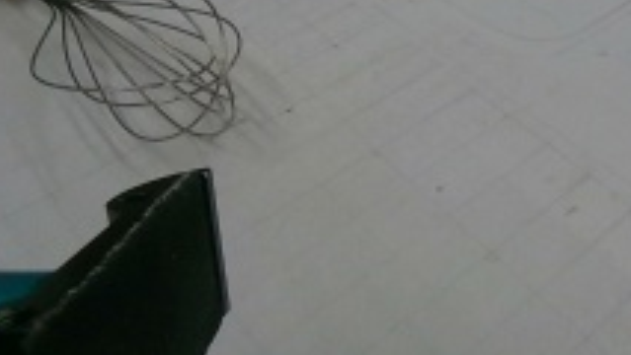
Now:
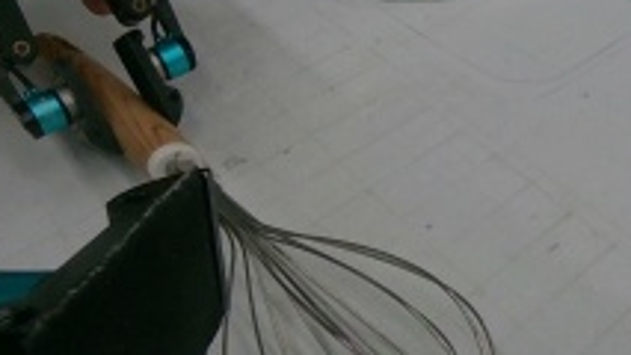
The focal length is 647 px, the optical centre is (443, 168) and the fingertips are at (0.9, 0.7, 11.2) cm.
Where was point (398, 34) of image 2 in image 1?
out of view
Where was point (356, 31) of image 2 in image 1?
out of view
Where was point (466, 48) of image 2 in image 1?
[477, 5]
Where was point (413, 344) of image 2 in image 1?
[423, 311]
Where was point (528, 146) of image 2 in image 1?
[543, 106]
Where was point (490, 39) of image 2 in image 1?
out of view
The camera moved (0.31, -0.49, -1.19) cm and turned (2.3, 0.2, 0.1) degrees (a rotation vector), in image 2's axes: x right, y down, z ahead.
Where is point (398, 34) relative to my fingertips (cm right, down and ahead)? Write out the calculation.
Same point in image 1: out of view, so can't triangulate
Depth by eye ≈ 30.9 cm
Right of the camera = (x - centre x) * depth / focal length = (398 - 443) * 30.9 / 647 = -2.1 cm
Down from the camera = (y - centre y) * depth / focal length = (34 - 168) * 30.9 / 647 = -6.4 cm
Offset = (right, down, depth) - fingertips = (-2.1, -6.4, 30.9) - (0.9, 0.7, 11.2) = (-3.0, -7.1, 19.7) cm
Between the fingers? no
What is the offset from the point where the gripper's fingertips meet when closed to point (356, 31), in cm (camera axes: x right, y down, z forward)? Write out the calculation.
Same point in image 1: out of view, so can't triangulate
Depth by eye ≈ 31.1 cm
Right of the camera = (x - centre x) * depth / focal length = (356 - 443) * 31.1 / 647 = -4.2 cm
Down from the camera = (y - centre y) * depth / focal length = (31 - 168) * 31.1 / 647 = -6.6 cm
Offset = (right, down, depth) - fingertips = (-4.2, -6.6, 31.1) - (0.9, 0.7, 11.2) = (-5.1, -7.3, 19.9) cm
Between the fingers? no
